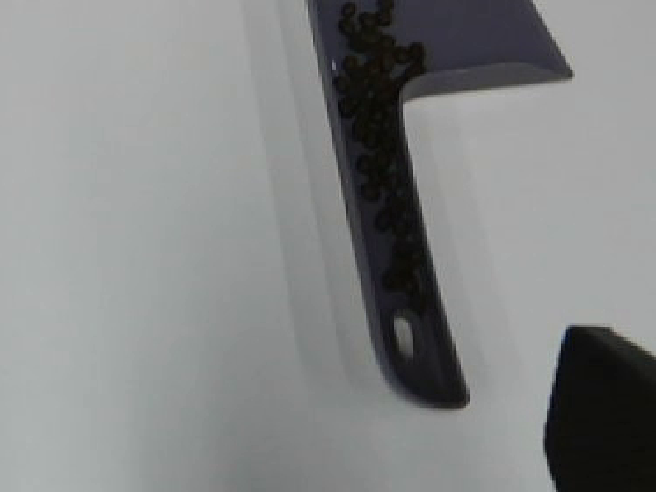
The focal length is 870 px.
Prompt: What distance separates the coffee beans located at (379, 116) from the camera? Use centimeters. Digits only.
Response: 39.3

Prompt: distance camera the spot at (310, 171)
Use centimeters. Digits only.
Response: 39.4

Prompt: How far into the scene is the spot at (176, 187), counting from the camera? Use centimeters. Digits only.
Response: 38.6

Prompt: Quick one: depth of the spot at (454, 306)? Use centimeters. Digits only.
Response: 38.5

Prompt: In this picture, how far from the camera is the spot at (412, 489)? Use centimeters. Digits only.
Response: 36.6

